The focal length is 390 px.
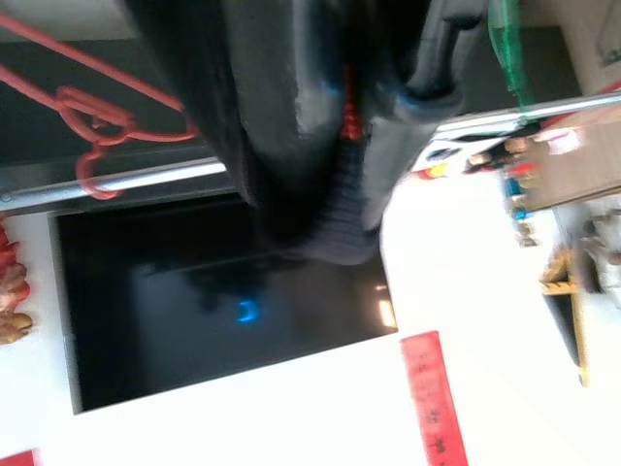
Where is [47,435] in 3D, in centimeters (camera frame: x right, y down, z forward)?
(-75.4, 56.1, 107.4)

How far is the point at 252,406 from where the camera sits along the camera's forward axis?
48.61 inches

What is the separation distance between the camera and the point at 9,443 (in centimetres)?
104.8

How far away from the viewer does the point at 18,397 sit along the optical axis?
1068mm

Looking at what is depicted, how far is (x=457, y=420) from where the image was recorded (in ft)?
4.708

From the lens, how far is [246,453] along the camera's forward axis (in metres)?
1.210

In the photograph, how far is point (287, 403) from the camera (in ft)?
4.158

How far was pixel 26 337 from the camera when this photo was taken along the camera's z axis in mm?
1095

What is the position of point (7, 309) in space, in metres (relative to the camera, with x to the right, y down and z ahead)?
(-0.802, 0.190, 0.995)

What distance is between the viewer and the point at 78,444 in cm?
109.1

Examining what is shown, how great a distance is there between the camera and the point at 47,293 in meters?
1.118

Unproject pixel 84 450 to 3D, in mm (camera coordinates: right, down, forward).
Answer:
(-658, 616, 1093)
